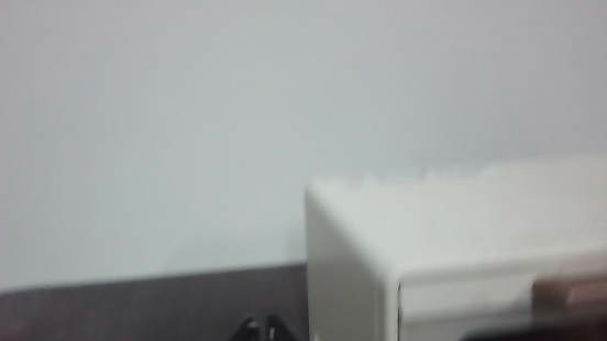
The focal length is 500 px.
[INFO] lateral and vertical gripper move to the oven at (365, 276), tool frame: right: 0.06m; down: 0.07m
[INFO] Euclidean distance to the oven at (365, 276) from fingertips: 0.17m
